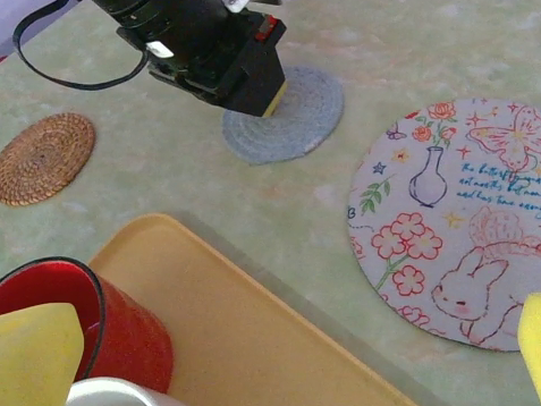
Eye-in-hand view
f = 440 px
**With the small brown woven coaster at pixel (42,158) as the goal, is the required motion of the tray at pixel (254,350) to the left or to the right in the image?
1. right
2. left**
2. left

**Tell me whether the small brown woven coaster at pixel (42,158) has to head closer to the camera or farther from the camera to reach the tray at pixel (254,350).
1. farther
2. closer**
2. closer

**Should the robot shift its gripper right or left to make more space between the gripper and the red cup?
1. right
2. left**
1. right

